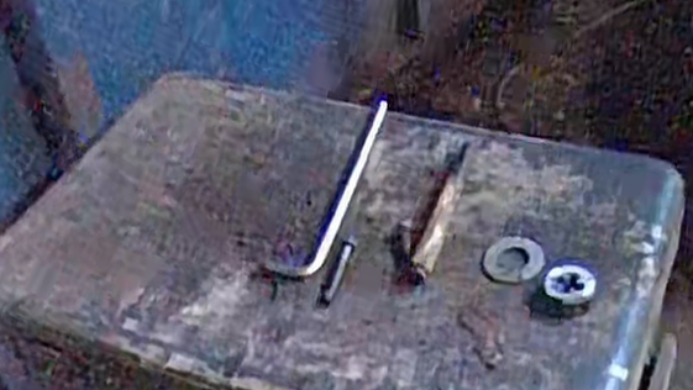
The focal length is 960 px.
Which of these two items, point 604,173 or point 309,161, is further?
point 309,161

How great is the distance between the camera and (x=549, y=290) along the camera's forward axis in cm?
64.7

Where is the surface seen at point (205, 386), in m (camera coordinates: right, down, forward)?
(-0.094, 0.128, 0.654)

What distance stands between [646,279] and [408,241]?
17.2 centimetres

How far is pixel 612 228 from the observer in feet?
2.24

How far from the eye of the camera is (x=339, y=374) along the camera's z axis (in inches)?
24.98

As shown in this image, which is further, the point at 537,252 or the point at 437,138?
the point at 437,138

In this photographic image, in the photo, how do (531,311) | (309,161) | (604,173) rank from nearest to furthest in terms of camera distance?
(531,311), (604,173), (309,161)

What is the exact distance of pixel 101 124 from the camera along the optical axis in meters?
0.83

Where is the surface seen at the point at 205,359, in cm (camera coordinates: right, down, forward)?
(-9.4, 11.0, 65.4)

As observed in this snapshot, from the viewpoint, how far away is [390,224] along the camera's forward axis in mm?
735

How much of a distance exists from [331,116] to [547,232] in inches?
8.18

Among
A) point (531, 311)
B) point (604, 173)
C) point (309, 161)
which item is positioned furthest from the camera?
point (309, 161)

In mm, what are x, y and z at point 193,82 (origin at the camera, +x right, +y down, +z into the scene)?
(-132, -98, 837)

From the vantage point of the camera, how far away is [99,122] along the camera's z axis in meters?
0.82

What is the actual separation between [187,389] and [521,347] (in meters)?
0.23

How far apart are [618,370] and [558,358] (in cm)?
3.8

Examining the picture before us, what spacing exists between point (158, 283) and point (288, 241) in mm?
100

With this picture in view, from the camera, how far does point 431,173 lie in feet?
2.48

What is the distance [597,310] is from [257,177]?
30.4 centimetres

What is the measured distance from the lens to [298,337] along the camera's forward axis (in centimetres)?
66.0

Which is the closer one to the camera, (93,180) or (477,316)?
(477,316)

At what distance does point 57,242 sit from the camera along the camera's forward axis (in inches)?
29.86
